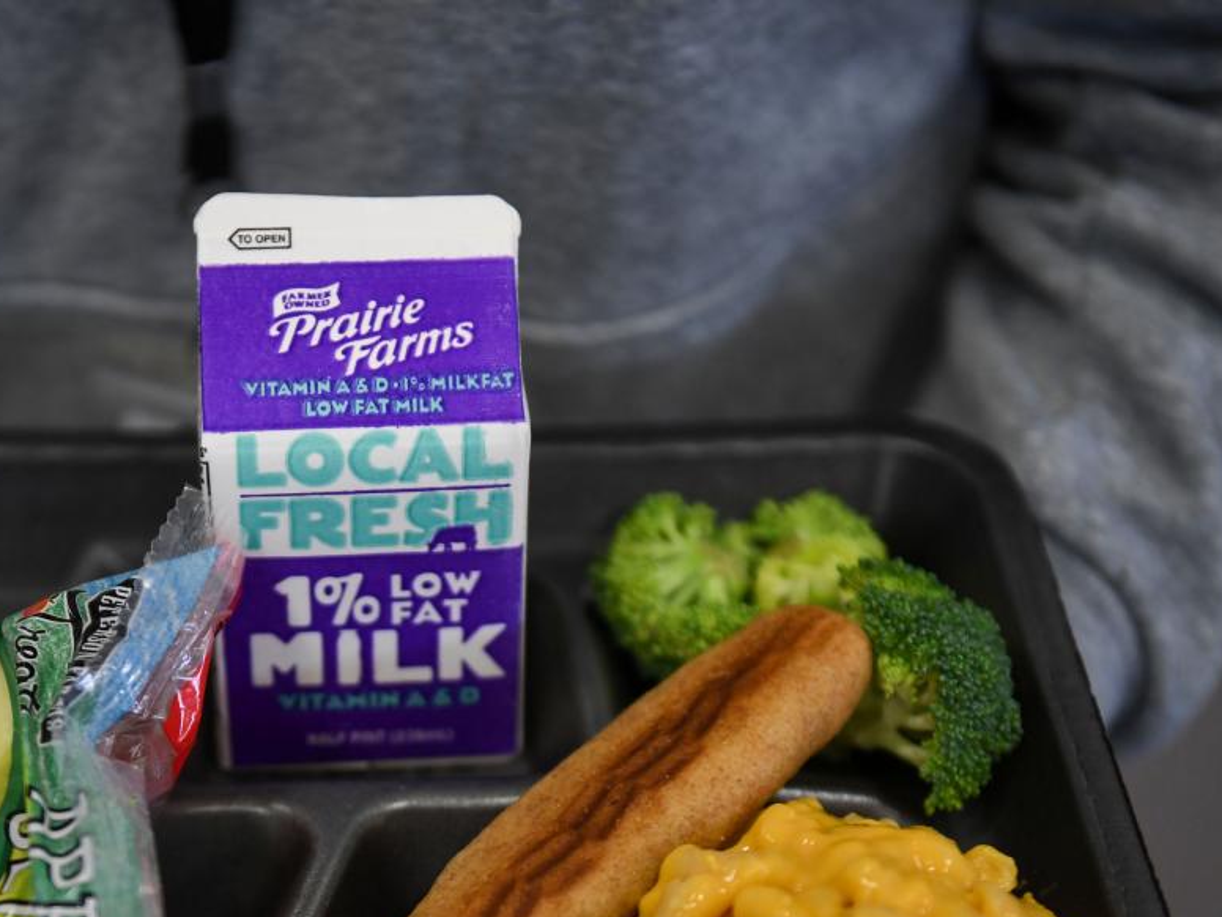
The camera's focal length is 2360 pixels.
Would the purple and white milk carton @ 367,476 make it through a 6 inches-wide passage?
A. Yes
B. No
A. Yes
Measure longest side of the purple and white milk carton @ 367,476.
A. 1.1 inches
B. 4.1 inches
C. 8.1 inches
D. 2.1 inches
B. 4.1 inches
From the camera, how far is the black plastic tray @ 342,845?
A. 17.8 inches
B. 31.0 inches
A. 17.8 inches
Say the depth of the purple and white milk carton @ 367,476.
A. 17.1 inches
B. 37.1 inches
A. 17.1 inches
